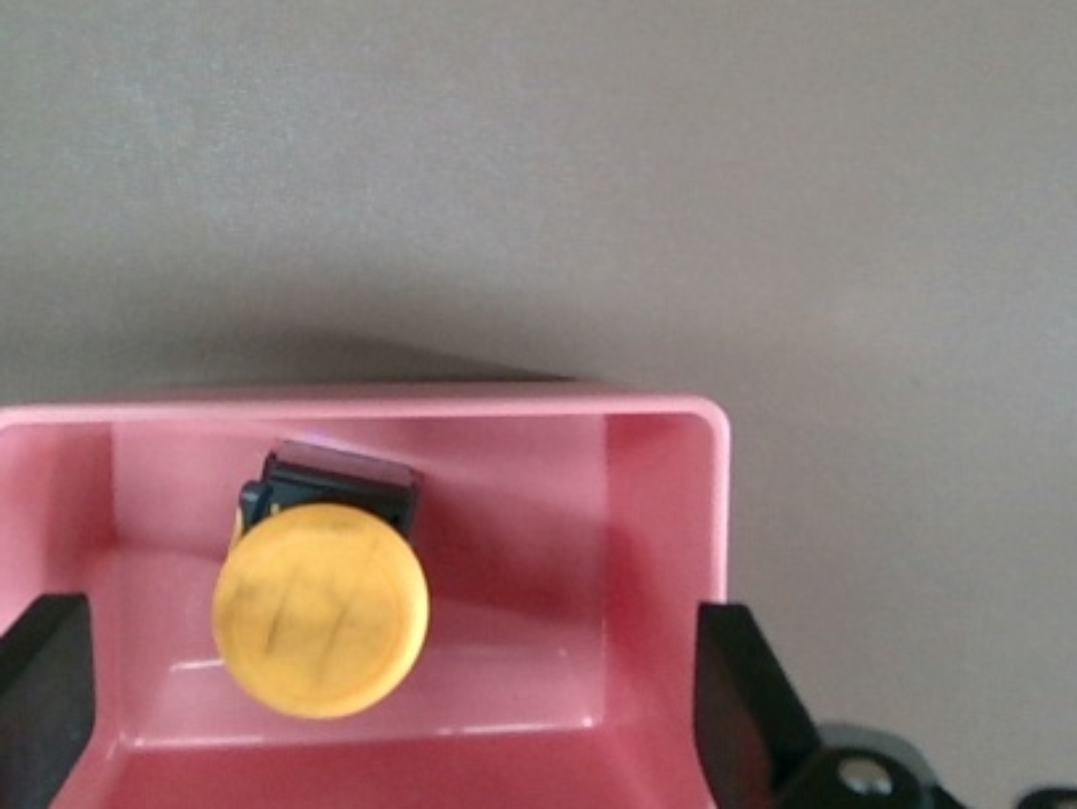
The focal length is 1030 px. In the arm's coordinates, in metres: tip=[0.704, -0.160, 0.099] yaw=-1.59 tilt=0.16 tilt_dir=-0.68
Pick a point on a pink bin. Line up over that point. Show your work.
Pink bin: pixel (531, 751)
Where the gripper would land: (398, 583)
Offset right in the image ≈ 0.036 m
Offset up in the image ≈ -0.069 m
Image right, in the arm's axes = (cos(yaw), sin(yaw)) = (cos(-1.59), sin(-1.59)) = (-0.019, -1.000)
Image up, in the arm's axes = (-sin(yaw), cos(yaw)) = (1.000, -0.019)
Move = offset right × image right + offset up × image up = 0.036 × (-0.019, -1.000) + (-0.069) × (1.000, -0.019) = (-0.070, -0.035) m
New position = tip + move = (0.704, -0.160) + (-0.070, -0.035) = (0.634, -0.195) m
Distance to move = √((-0.070)² + (-0.035)²) = 0.078 m
Lined up before moving (within 0.02 m)? 0.078 ≥ 0.02, so no
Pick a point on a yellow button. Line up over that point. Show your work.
Yellow button: pixel (319, 608)
Where the gripper would land: (398, 583)
Offset right in the image ≈ -0.014 m
Offset up in the image ≈ -0.004 m
Image right, in the arm's axes = (cos(yaw), sin(yaw)) = (cos(-1.59), sin(-1.59)) = (-0.019, -1.000)
Image up, in the arm's axes = (-sin(yaw), cos(yaw)) = (1.000, -0.019)
Move = offset right × image right + offset up × image up = -0.014 × (-0.019, -1.000) + (-0.004) × (1.000, -0.019) = (-0.004, 0.014) m
New position = tip + move = (0.704, -0.160) + (-0.004, 0.014) = (0.700, -0.146) m
Distance to move = √((-0.004)² + 0.014²) = 0.015 m
Lined up before moving (within 0.02 m)? 0.015 < 0.02, so yes
